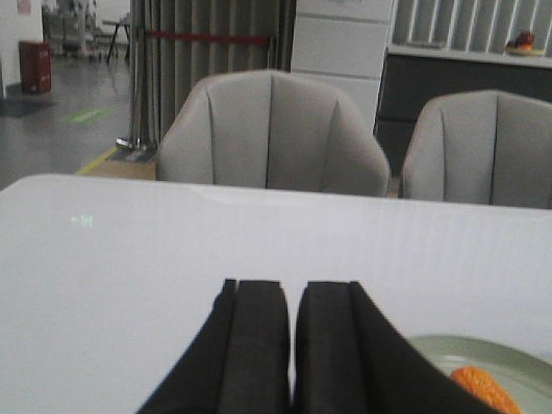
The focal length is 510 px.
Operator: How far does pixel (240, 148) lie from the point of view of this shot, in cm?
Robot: Somewhere near 112.6 cm.
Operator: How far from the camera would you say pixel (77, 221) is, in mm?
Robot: About 683 mm from the camera.
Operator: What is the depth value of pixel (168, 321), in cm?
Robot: The camera is 48.1 cm from pixel (168, 321).
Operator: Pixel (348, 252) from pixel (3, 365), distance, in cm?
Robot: Somewhere around 39.9 cm.
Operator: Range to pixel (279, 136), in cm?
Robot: Looks like 114.7 cm.
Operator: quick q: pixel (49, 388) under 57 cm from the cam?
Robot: Yes
